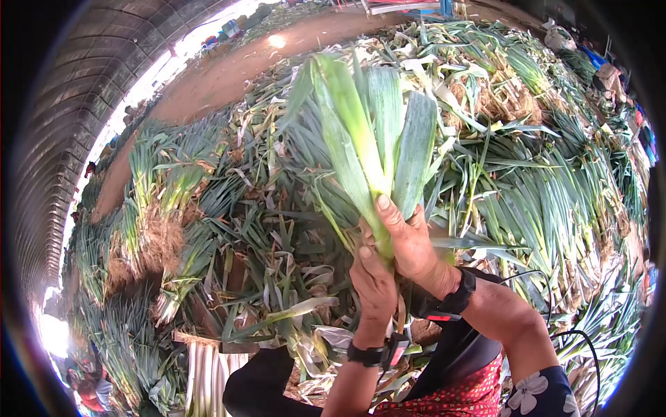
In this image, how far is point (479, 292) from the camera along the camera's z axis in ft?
0.82

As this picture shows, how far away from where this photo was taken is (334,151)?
0.22 meters

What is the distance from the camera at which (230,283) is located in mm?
936

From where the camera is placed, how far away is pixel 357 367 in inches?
10.35

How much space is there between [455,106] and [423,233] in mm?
960

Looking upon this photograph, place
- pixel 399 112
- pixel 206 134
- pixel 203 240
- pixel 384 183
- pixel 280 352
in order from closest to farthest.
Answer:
pixel 399 112 → pixel 384 183 → pixel 280 352 → pixel 203 240 → pixel 206 134

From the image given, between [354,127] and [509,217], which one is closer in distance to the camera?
[354,127]

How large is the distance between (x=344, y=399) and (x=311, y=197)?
0.72 meters

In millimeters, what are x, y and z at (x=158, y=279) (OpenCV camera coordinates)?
(-1278, 449, 1050)

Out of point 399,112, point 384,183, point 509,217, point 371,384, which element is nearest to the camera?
point 399,112

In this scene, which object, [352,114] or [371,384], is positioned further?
[371,384]

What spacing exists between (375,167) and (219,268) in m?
1.07

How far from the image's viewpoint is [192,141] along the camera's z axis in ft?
4.04

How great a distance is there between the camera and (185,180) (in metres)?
1.05

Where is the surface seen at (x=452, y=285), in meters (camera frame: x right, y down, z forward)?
(0.150, 0.093, 0.243)

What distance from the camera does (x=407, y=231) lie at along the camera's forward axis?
0.770 feet

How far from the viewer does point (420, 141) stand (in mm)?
201

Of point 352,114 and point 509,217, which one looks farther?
point 509,217

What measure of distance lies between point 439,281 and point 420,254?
49 mm

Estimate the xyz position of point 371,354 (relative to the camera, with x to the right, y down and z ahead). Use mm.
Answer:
(49, 214, 276)

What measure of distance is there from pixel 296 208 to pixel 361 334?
766 millimetres

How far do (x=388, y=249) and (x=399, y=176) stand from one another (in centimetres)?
10.2

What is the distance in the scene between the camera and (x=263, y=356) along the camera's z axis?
0.54 m
